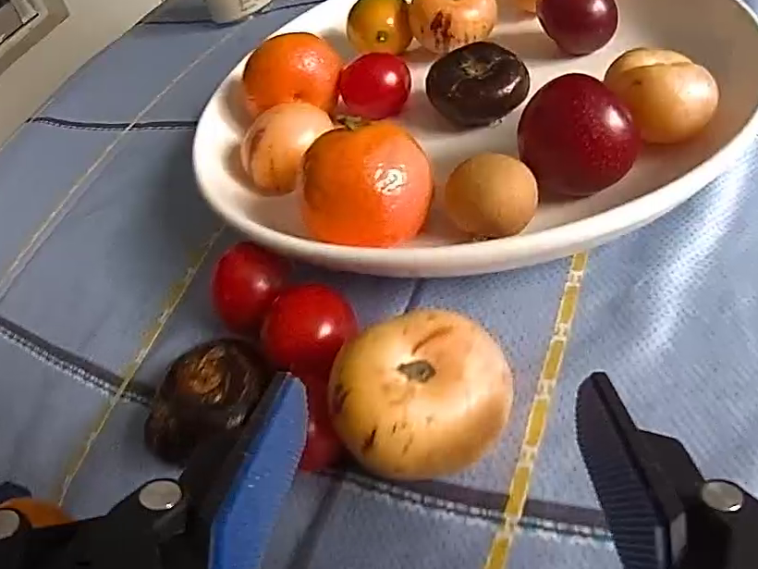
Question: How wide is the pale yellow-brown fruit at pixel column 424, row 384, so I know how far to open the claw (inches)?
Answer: 1.8 in

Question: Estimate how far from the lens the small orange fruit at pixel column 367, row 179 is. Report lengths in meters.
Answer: 0.173 m

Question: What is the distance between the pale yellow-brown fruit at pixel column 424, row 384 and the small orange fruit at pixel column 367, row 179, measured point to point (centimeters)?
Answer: 7.0 cm

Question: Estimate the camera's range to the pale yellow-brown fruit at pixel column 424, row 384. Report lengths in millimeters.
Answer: 130 mm

